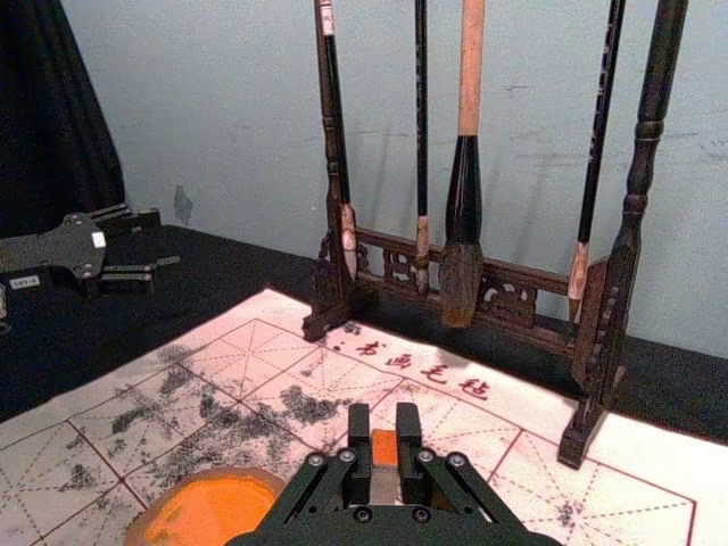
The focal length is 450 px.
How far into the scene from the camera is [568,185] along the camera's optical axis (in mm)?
403

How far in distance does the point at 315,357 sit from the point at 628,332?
291 millimetres

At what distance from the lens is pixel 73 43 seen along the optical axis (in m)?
0.82

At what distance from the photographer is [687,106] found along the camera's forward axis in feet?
1.09

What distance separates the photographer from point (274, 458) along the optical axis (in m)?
0.31

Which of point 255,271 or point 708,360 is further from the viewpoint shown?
point 255,271

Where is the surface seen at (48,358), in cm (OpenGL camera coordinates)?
(-31.9, -8.7, -45.3)

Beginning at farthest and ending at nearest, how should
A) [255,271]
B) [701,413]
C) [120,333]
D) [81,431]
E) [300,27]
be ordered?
[255,271], [300,27], [120,333], [81,431], [701,413]

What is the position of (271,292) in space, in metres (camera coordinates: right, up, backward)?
(-0.110, -0.024, -0.549)

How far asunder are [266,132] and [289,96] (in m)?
0.07

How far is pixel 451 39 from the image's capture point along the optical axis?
0.42 metres

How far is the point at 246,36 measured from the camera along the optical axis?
57.8cm

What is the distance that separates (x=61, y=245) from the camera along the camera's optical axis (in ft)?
1.16

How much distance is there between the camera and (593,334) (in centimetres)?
28.9

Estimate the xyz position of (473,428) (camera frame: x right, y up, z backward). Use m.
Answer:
(0.081, -0.111, -0.320)

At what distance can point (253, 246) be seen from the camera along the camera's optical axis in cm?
71.0

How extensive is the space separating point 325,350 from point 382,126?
0.836 feet

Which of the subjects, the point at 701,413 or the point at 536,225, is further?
the point at 536,225

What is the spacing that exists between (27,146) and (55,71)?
0.14m

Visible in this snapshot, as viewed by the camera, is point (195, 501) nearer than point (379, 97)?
Yes

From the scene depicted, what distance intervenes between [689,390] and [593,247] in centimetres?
13.8

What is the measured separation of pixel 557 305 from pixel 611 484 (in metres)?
0.20

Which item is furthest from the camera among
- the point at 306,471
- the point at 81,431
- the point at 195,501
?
the point at 81,431
